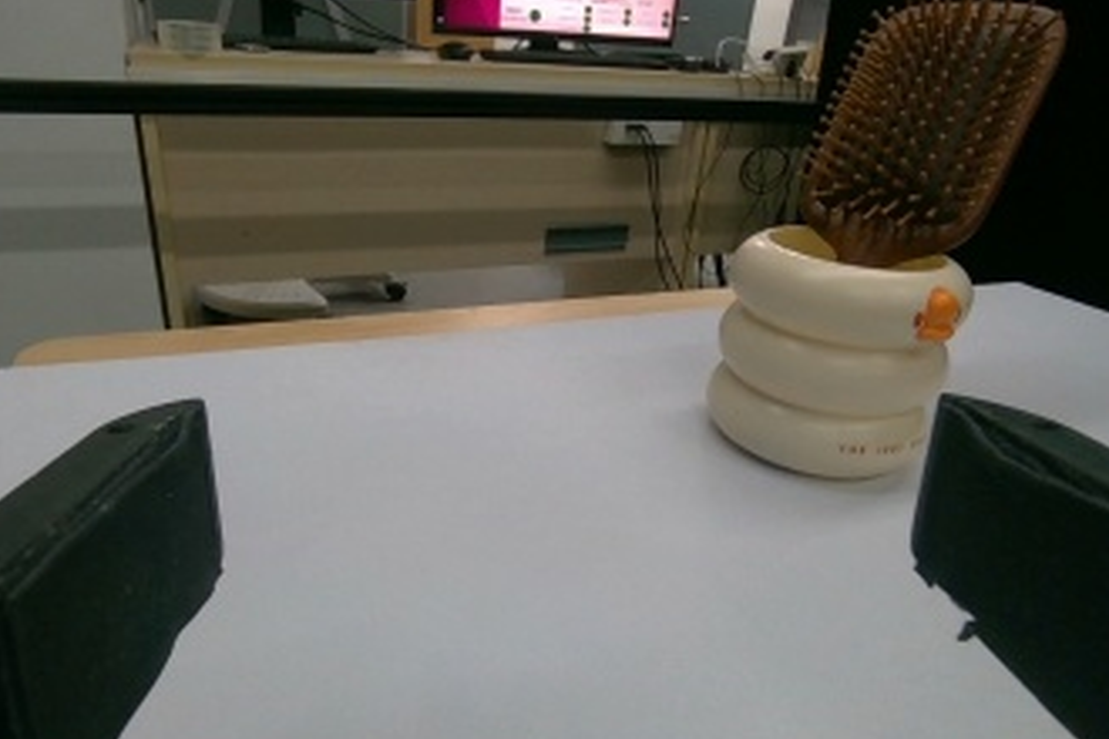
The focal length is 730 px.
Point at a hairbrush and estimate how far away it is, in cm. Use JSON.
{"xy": [929, 112], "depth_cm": 32.4}
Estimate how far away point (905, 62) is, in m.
0.33
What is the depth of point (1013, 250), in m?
1.11
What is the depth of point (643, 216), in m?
1.69
